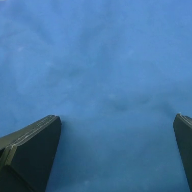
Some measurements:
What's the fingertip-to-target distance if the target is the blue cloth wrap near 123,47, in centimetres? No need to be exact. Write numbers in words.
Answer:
six centimetres
